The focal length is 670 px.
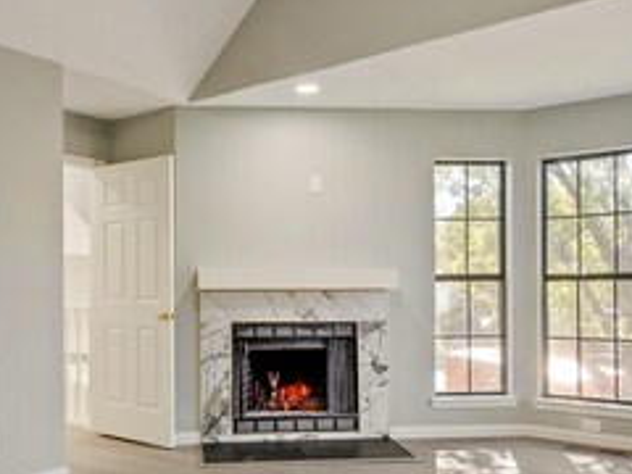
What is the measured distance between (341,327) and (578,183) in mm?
2063

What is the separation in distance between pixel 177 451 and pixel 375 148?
8.88 feet

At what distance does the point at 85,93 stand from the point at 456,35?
2.51 m

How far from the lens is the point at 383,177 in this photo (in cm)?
528

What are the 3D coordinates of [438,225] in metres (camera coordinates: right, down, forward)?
(0.91, -0.07, 5.39)

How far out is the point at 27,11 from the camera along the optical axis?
11.6ft

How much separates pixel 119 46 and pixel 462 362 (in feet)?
11.1

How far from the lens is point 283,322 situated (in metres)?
5.03

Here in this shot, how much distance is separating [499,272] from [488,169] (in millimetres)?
810

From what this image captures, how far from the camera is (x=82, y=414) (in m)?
5.58

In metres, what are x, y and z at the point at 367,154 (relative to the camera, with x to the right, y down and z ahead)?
(0.36, -0.62, 5.28)

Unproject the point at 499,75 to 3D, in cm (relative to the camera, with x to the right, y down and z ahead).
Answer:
(112, -100, 448)

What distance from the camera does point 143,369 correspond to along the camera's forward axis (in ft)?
15.8

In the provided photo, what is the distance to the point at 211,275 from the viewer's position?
481 cm

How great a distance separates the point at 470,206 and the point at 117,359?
2993mm

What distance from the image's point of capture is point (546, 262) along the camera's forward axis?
5324 mm

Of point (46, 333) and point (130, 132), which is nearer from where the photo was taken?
point (46, 333)

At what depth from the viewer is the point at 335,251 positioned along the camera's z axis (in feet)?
17.0

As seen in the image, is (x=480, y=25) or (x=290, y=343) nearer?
(x=480, y=25)

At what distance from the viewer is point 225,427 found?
4.85 m

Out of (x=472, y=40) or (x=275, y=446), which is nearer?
(x=472, y=40)
